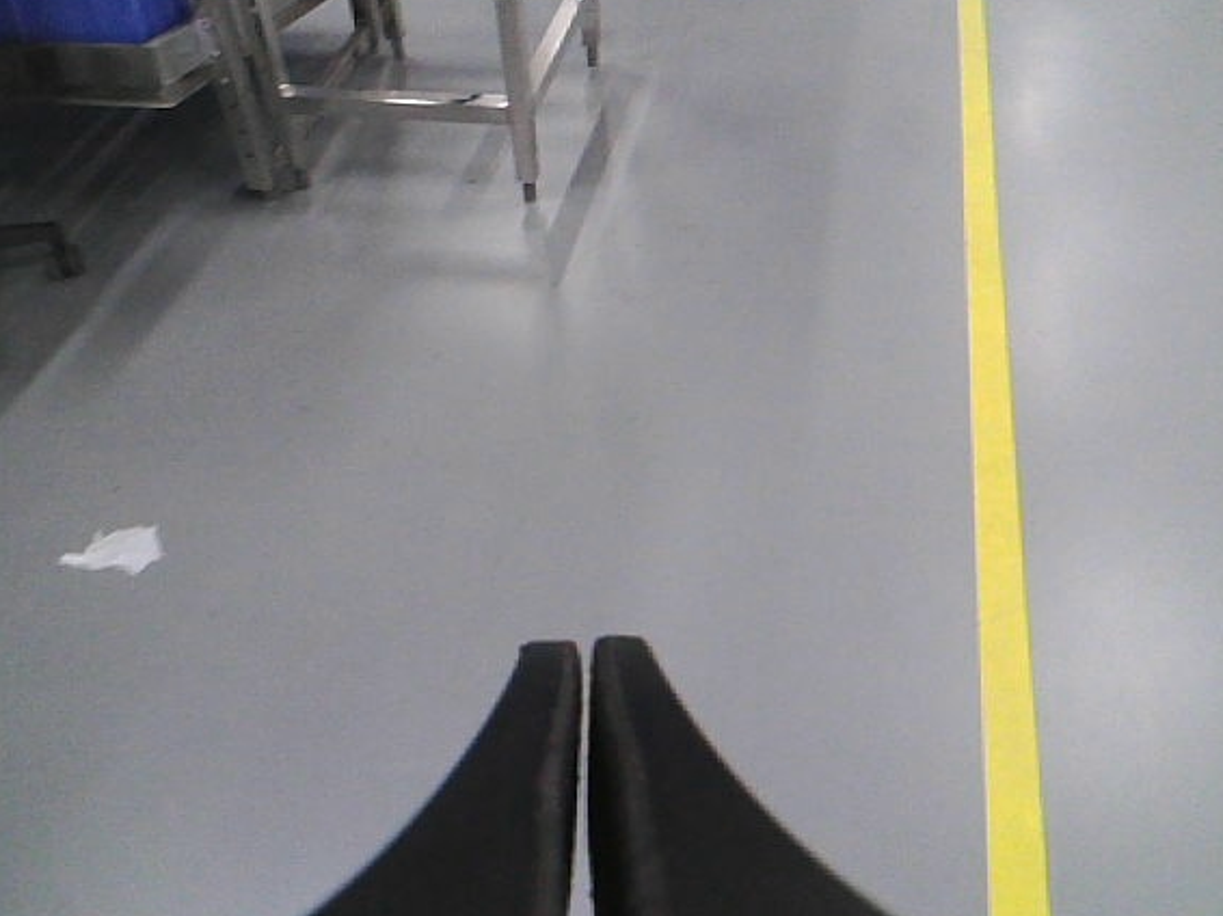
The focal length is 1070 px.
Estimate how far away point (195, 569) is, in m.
1.44
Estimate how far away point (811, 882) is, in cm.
7.3
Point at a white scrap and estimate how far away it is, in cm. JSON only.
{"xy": [130, 549], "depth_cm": 146.9}
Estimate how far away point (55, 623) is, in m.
1.39
